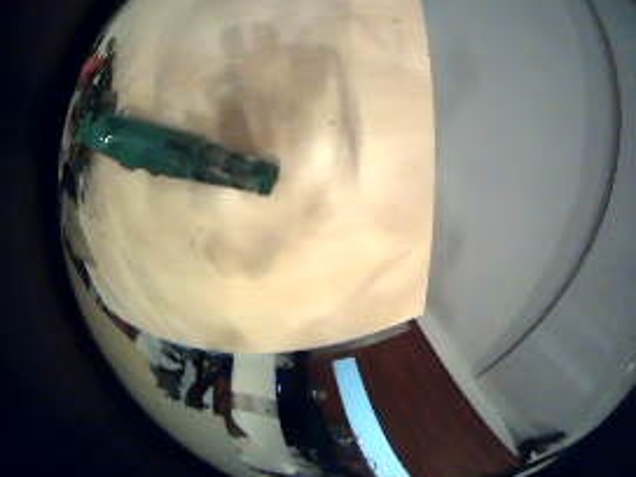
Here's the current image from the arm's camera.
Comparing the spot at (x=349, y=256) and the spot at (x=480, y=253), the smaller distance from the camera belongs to the spot at (x=349, y=256).
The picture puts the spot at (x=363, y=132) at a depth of 0.12 meters.
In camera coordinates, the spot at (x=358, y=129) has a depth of 0.12 meters.
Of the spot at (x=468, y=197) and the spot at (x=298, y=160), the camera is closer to the spot at (x=298, y=160).
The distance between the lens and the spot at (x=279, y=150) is 0.13 meters.
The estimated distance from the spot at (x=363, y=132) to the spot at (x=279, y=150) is 0.07 meters.
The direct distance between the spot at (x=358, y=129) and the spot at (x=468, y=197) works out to 0.70 meters.
